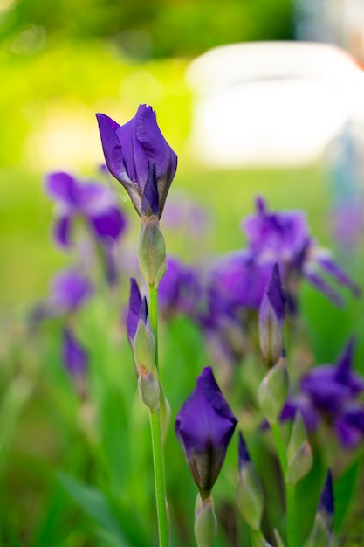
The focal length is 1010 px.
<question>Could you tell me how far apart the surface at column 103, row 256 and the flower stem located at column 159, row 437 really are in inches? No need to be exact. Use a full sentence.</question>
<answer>The estimated distance from the flower stem located at column 159, row 437 to the surface at column 103, row 256 is 13 inches.</answer>
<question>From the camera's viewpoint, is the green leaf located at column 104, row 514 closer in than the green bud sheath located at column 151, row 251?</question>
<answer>no</answer>
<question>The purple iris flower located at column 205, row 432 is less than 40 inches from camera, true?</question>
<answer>yes</answer>
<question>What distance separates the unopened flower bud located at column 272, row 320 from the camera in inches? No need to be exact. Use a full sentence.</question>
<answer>The unopened flower bud located at column 272, row 320 lies at roughly 22 inches from the camera.</answer>
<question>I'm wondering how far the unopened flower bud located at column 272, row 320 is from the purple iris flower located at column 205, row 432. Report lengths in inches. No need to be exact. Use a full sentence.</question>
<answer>Taking depth into account, the purple iris flower located at column 205, row 432 and the unopened flower bud located at column 272, row 320 are 3 inches apart.</answer>
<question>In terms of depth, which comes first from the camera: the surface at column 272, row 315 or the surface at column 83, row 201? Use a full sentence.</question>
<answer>Of the surface at column 272, row 315 and the surface at column 83, row 201, nearest the camera position is the surface at column 272, row 315.</answer>
